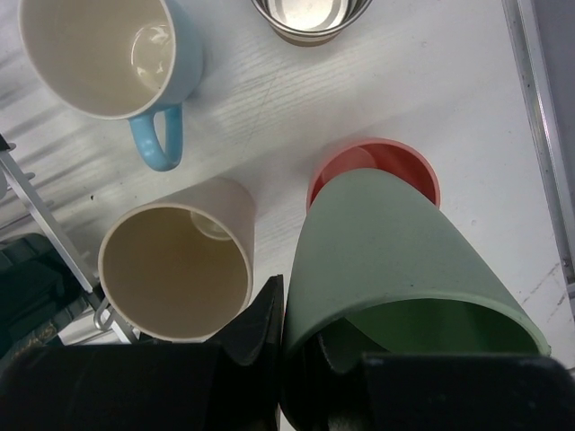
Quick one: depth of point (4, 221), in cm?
Roughly 32.1cm.

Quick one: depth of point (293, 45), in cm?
Roughly 27.1cm.

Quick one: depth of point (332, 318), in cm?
Roughly 8.1cm.

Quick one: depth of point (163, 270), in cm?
Roughly 24.7cm.

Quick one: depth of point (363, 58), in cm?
Roughly 27.5cm.

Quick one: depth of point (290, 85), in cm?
Roughly 28.1cm.

